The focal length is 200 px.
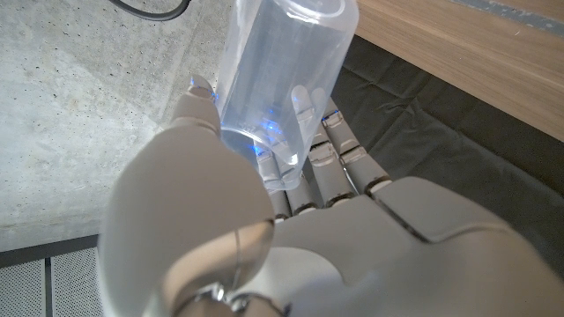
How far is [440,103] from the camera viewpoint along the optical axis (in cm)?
46.0

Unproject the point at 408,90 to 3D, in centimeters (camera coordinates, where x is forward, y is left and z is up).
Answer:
(50.2, -33.4, 17.3)

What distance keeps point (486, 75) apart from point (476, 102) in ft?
0.36

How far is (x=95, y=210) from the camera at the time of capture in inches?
43.32

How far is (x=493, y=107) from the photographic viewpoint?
40.6 cm

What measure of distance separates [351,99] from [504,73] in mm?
323

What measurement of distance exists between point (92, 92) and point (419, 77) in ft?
3.67

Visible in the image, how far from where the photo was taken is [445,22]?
11.86 inches

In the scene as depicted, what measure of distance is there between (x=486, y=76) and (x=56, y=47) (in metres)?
1.15

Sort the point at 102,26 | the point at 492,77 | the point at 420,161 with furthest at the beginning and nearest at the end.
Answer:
the point at 102,26, the point at 420,161, the point at 492,77

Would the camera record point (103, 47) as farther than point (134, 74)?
No

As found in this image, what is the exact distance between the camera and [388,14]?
38.5 cm

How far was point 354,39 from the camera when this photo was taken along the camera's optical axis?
0.60 meters

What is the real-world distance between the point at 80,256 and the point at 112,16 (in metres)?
1.16

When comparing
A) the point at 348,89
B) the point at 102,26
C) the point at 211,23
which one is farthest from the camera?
the point at 211,23

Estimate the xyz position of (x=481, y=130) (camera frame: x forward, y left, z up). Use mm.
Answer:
(414, -430, 64)

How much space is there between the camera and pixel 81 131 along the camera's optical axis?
82.9 cm

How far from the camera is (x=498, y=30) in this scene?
0.25 metres

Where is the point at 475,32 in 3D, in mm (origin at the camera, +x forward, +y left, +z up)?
(278, -280, 172)

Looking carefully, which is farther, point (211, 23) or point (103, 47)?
point (211, 23)

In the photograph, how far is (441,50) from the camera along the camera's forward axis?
1.208 feet

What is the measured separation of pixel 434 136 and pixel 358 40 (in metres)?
0.33

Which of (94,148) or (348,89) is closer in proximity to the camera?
(348,89)
